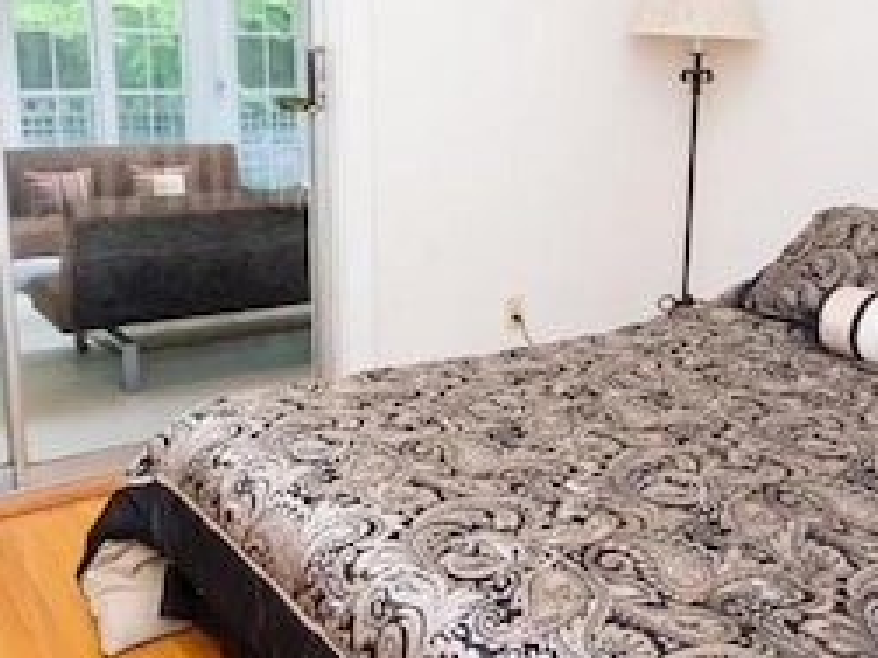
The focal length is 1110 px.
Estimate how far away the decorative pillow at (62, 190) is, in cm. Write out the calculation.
Edge pixels: (26, 190), (93, 187)
Real span: about 18.3 cm
Span in pixels = sqrt((93 - 26)^2 + (190 - 187)^2) = 67 px
Distance = focal length * real span / span in pixels = 1110 * 18.3 / 67 = 303.2 cm
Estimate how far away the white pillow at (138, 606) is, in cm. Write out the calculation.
Edge pixels: (109, 541), (146, 645)
Real span: about 23.2 cm
Span in pixels = sqrt((146 - 109)^2 + (645 - 541)^2) = 110 px
Distance = focal length * real span / span in pixels = 1110 * 23.2 / 110 = 234.1 cm
